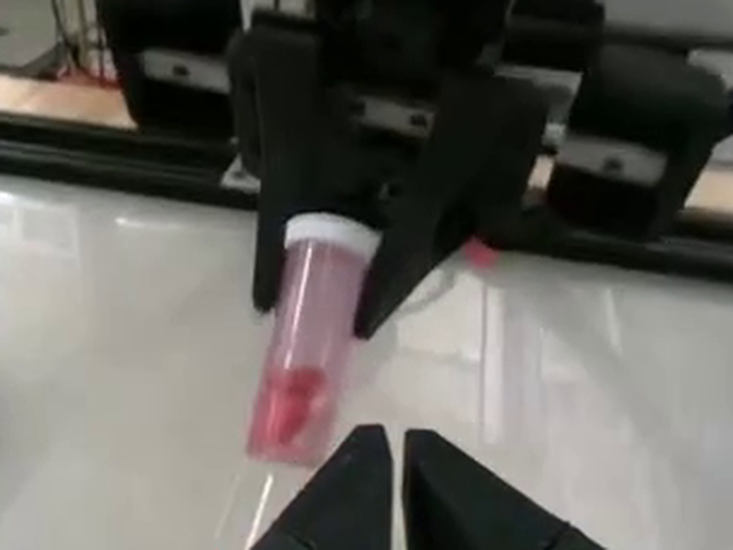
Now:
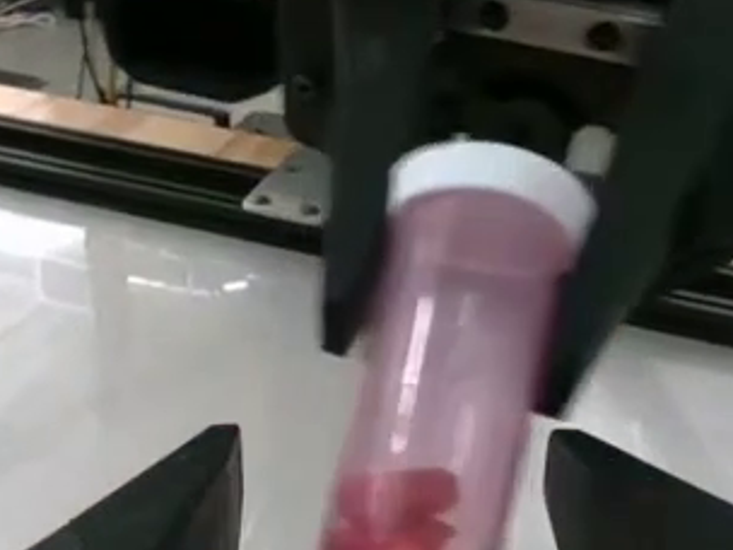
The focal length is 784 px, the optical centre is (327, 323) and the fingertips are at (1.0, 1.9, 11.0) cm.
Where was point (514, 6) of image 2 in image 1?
[369, 102]
